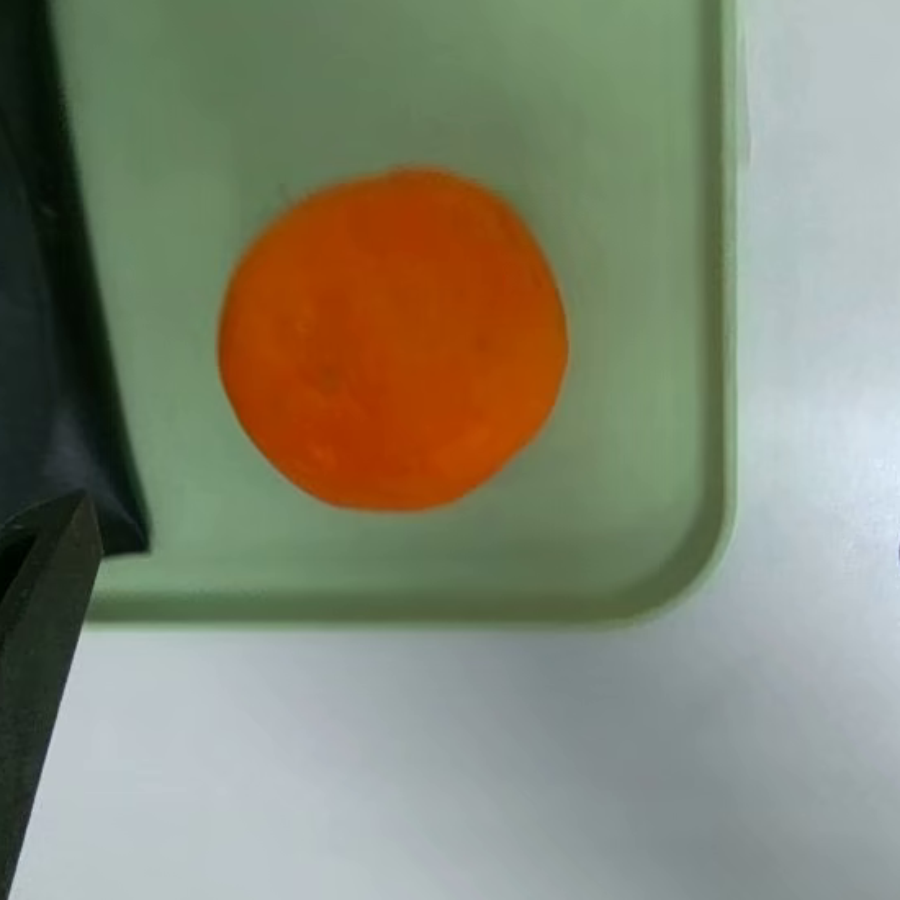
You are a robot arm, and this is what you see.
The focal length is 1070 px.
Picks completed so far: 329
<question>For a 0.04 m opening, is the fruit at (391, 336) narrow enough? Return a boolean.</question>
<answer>false</answer>
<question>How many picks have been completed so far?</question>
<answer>So far, 329 picks have been completed.</answer>
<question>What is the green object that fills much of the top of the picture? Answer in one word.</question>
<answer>Tray</answer>
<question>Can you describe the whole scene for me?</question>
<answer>A round orange object that looks like a fruit sits on a pale green tray with rounded corners. The tray rests on a smooth, whitish surface. Dark pieces, including what looks like part of the gripper, come in from the left side.</answer>
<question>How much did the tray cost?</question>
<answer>I can't tell the tray's price from a photo.</answer>
